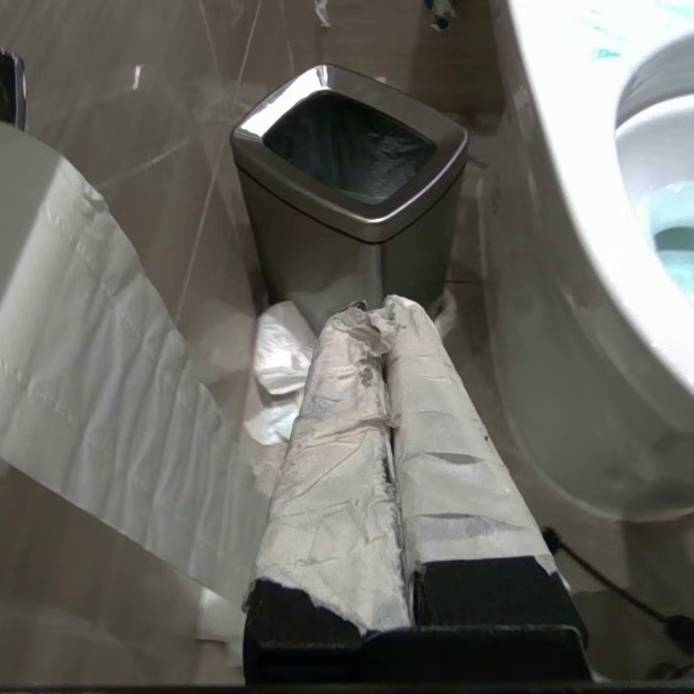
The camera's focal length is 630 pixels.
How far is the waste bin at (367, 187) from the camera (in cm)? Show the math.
True size ≈ 23.9 cm
Edges: (248, 212), (463, 168)
Size in the image = √((463 - 248)² + (212 - 168)²) = 219 px
Distance from the camera = focal length × true size / size in the image = 630 × 23.9 / 219 = 68.8 cm
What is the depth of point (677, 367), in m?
0.362
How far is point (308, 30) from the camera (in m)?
0.999
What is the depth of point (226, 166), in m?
0.724
